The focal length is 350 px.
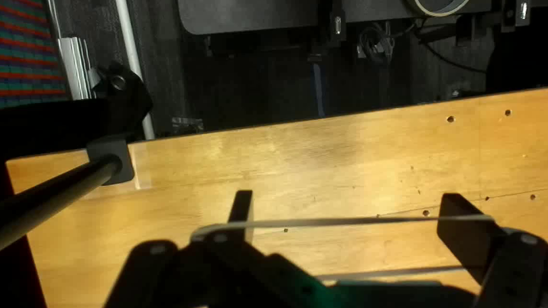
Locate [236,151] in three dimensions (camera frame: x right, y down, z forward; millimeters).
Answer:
(-47, -3, 444)

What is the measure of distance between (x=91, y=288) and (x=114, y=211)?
0.111 metres

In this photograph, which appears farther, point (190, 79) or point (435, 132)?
point (190, 79)

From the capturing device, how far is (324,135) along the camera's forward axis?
44.8 cm

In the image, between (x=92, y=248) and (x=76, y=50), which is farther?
(x=76, y=50)

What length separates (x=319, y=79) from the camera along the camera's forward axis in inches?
46.64

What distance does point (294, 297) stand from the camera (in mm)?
82

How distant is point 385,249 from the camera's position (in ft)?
1.594

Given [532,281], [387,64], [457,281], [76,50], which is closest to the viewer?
[532,281]

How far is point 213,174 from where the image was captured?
1.467 ft

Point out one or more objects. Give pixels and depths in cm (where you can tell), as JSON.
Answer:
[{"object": "rubber band", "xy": [309, 223]}, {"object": "pole", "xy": [45, 202], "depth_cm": 27.4}]

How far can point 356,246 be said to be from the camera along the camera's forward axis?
0.482m

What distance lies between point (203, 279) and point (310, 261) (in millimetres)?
391

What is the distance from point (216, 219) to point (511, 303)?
406 mm

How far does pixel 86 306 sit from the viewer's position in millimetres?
470

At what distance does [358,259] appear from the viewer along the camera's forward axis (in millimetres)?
486

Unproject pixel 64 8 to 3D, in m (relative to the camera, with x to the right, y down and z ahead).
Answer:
(-0.639, -0.444, 1.087)

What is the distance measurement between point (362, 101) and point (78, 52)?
2.973 feet
